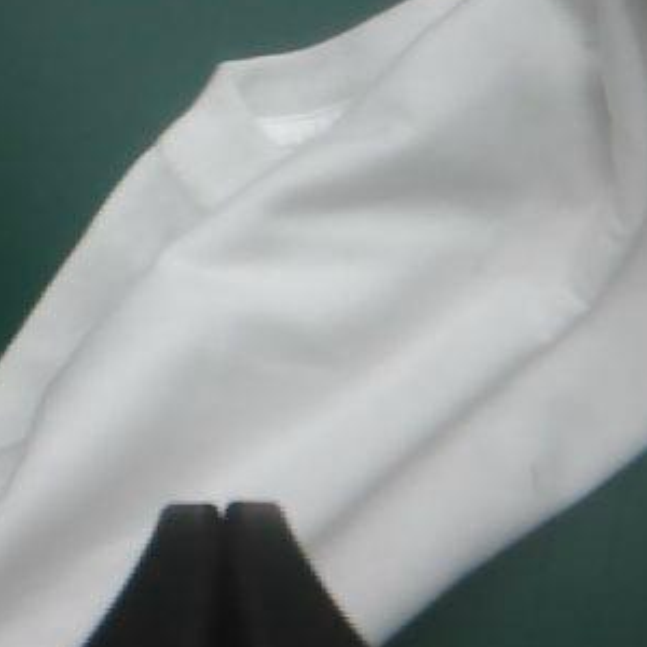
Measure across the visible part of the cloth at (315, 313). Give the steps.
Physical size ≈ 13.1 cm
Endpoints: (177, 118), (488, 556)
Apparent size = √((488 − 177)² + (556 − 118)²) = 537 px
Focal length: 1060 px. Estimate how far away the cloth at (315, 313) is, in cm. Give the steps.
Depth = focal length × physical size / apparent size = 1060 × 13.1 / 537 = 25.9 cm
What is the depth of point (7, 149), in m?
0.28
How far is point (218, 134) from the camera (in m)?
0.27
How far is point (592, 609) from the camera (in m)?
0.26
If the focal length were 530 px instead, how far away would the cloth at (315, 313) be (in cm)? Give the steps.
Depth = focal length × physical size / apparent size = 530 × 13.1 / 537 = 12.9 cm
